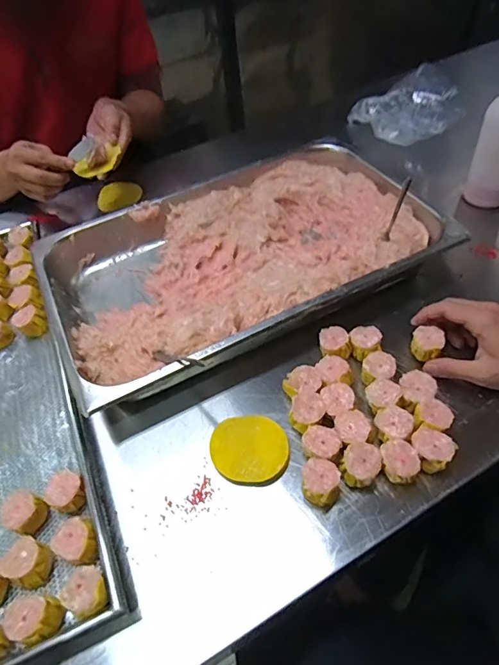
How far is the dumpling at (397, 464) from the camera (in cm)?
44.0
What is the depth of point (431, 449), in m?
0.426
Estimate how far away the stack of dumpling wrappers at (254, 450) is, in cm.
47.4
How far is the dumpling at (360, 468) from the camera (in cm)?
44.0
